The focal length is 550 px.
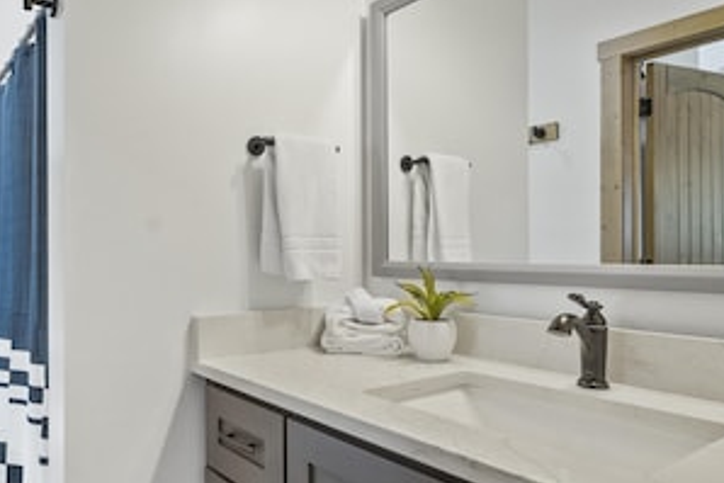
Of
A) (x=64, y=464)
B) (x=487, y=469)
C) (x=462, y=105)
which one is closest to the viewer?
(x=487, y=469)

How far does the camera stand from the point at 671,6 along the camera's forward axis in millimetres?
1193

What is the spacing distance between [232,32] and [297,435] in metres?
0.97

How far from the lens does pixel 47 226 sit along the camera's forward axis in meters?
1.16

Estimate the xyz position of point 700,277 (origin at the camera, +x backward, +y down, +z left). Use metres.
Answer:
(-1.14, 0.07, -0.57)

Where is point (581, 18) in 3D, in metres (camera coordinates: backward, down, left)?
(-1.31, -0.46, -0.43)

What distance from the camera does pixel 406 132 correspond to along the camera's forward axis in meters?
1.60

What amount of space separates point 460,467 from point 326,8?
4.27 ft

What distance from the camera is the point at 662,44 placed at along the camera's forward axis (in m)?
1.20

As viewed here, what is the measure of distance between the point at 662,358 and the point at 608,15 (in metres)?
0.69

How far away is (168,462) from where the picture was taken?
3.85ft

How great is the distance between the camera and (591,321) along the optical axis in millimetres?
1160

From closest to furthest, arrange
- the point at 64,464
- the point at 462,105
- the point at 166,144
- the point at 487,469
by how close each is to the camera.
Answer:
the point at 487,469 → the point at 64,464 → the point at 166,144 → the point at 462,105

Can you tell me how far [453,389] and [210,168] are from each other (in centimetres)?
74

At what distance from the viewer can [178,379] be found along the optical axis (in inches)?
47.3

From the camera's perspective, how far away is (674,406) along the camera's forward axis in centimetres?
104

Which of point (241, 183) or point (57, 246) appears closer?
point (57, 246)

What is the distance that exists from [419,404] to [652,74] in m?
0.77

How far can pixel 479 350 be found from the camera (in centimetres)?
140

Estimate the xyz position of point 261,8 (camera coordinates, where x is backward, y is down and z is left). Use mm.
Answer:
(-1420, -595, 279)

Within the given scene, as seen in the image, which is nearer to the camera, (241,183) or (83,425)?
(83,425)

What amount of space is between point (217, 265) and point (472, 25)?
0.87 m

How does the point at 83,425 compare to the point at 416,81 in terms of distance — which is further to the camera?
the point at 416,81
